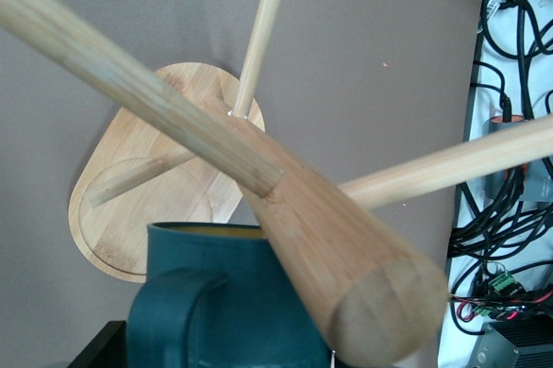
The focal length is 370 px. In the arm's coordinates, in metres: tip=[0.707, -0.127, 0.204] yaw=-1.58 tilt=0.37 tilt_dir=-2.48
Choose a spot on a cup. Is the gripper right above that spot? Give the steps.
Cup: at (222, 335)
Spot straight below the gripper: (192, 198)
Gap right in the picture ≈ -0.009 m, after correcting for the viewing angle (in raw pixels, the point is right of the landing spot)
Gap up in the picture ≈ 0.042 m, after correcting for the viewing angle (in raw pixels, the point is below the landing spot)
Picture right, in the arm's axes = (cos(yaw), sin(yaw)) = (cos(-1.58), sin(-1.58)) = (-0.009, -1.000)
Picture up, in the arm's axes = (-sin(yaw), cos(yaw)) = (1.000, -0.009)
Move = gap right × picture right + gap up × picture up = -0.009 × (-0.009, -1.000) + 0.042 × (1.000, -0.009) = (0.042, 0.009) m
New position = tip + move = (0.707, -0.127) + (0.042, 0.009) = (0.749, -0.118) m
Distance to move = √(0.042² + 0.009²) = 0.043 m
Lined up (within 0.02 m)? 0.043 ≥ 0.02, so no
